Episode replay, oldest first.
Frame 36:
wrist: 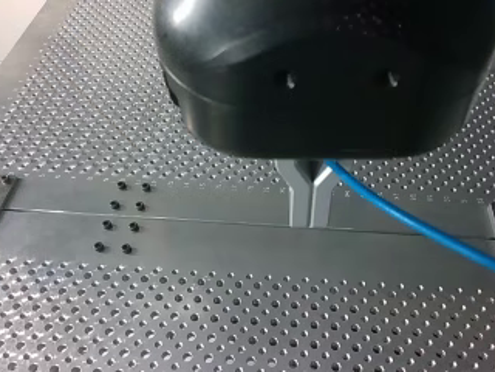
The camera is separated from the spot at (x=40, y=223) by 55 centimetres.
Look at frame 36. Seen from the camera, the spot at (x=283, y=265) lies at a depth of 50 centimetres.
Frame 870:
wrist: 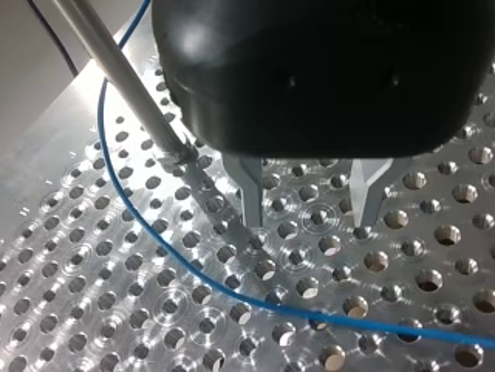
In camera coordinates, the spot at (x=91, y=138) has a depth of 28 centimetres.
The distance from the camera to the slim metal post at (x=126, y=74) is 20 centimetres.
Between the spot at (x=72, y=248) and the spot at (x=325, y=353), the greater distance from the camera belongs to the spot at (x=72, y=248).
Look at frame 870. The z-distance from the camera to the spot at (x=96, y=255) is 23 centimetres.
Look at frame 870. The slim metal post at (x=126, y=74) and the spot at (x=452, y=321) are 16 centimetres apart.
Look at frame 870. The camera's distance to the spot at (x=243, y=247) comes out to 20 centimetres.
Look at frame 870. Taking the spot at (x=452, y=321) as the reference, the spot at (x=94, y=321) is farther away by 5 centimetres.
